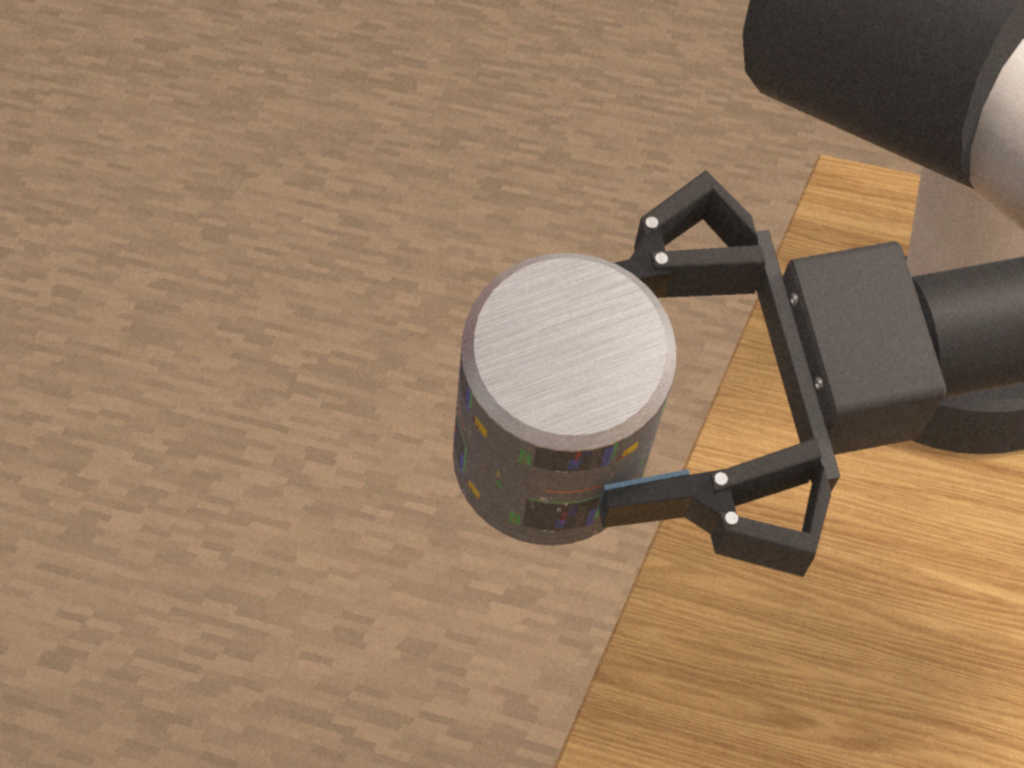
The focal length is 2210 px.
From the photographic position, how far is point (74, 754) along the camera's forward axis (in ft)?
6.65

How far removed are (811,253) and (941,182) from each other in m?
0.18

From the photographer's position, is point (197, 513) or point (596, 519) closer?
point (596, 519)

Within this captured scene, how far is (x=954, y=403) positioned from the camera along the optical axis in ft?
3.44

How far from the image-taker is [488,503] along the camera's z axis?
2.694 ft

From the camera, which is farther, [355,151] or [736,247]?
[355,151]

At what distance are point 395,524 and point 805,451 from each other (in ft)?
4.89

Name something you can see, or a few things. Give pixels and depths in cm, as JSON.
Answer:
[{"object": "can", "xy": [558, 394], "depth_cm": 74.8}]

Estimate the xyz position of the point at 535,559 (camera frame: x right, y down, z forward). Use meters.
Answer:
(0.024, 0.176, 2.223)

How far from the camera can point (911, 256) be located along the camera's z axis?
3.475ft

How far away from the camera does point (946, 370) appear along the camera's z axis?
0.81 meters

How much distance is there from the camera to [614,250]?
2610 mm

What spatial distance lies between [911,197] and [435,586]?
105.5 centimetres

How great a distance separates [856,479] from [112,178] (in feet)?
5.92

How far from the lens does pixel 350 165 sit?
2.74 meters

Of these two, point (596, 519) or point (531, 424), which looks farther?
point (596, 519)

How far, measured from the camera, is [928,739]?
934 mm

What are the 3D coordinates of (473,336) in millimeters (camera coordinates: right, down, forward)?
(-13, -16, 755)
